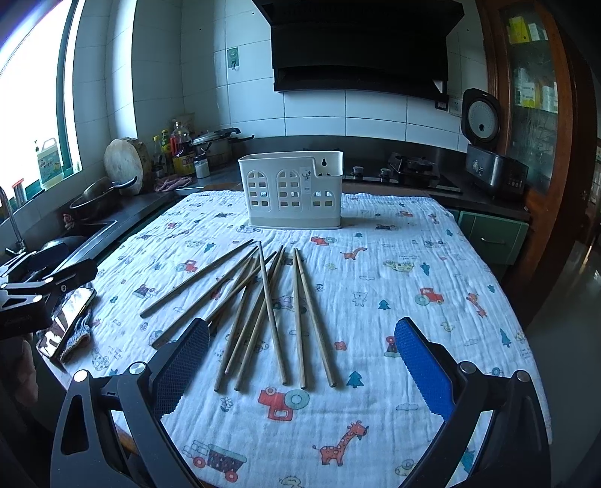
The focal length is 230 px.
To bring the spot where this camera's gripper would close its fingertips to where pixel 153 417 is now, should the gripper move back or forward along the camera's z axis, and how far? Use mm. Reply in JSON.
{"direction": "back", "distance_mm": 87}

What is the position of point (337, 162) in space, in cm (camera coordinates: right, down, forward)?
(7.4, -18.0, 41.9)

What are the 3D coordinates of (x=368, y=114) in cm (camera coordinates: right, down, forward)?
(35.9, -73.3, 100.5)

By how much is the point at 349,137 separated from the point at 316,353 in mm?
1142

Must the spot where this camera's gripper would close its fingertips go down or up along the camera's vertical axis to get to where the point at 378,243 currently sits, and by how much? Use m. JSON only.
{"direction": "up", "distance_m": 0.059}

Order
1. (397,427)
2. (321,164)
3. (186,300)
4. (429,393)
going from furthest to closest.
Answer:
(321,164), (186,300), (397,427), (429,393)

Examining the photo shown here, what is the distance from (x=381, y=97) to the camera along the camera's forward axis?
3.064ft

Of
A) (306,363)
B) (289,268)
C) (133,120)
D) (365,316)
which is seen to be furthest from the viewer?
(133,120)

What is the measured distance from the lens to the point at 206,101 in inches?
42.49

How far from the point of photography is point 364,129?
105.8 cm

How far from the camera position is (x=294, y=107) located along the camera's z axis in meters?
1.053

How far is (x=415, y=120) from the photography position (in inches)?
37.80

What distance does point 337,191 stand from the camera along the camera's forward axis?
16.02 inches

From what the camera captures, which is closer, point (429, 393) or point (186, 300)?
point (429, 393)

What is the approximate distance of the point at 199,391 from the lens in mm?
185

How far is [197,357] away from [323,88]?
47.87 inches

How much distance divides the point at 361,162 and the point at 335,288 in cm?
91.1

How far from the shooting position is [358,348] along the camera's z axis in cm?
22.6

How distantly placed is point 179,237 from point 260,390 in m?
0.385

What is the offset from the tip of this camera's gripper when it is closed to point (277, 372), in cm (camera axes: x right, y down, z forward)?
(-2.3, 7.9, 7.7)

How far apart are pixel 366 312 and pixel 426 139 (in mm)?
1183

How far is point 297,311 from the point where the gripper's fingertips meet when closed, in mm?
139

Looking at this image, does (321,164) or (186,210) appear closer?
(321,164)

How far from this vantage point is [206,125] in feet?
3.843

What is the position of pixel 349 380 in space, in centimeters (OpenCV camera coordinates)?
(4.7, 11.9, 19.4)

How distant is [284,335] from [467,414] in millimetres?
219

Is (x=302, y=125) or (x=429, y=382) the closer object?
(x=429, y=382)
